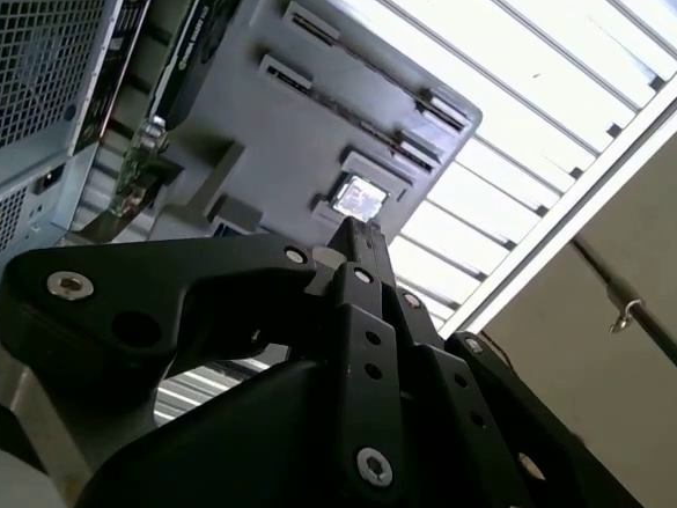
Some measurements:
**What's the straight distance from the processor chip at pixel [361, 194] over to the spot at pixel [317, 206]? I need it in cm. Round it.**
4

**If I'm looking through this camera, how far away is the spot at pixel [407, 137]? I need it in cm. Round it.**
34

**Can you tell me which is farther away, the spot at pixel [45, 306] or the spot at pixel [454, 170]?**
spot at pixel [454, 170]

**Range to the spot at pixel [317, 206]? I need it in cm. Round it.**
37

**Let me know the depth of the processor chip at pixel [361, 194]. I need it in cm. Round it.**
36

